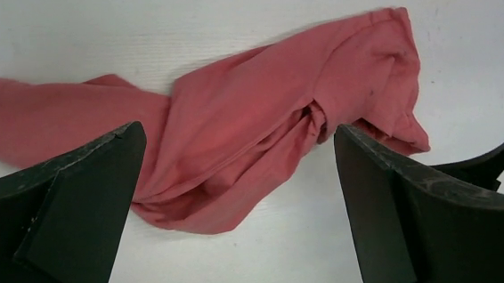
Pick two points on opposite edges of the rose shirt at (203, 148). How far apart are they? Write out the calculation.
Physical span ≈ 17.2 cm
Opposite edges: (190, 73), (218, 232)
Span in pixels = √((218 - 190)² + (232 - 73)²) = 161 px
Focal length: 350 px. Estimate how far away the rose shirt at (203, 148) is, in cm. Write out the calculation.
Depth = focal length · physical span / span in pixels = 350 · 17.2 / 161 = 37.4 cm
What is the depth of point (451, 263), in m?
0.07
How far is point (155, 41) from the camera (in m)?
0.40
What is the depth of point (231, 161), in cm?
34.9
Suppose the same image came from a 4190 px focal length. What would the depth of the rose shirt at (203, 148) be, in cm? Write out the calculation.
Depth = focal length · physical span / span in pixels = 4190 · 17.2 / 161 = 447.6 cm
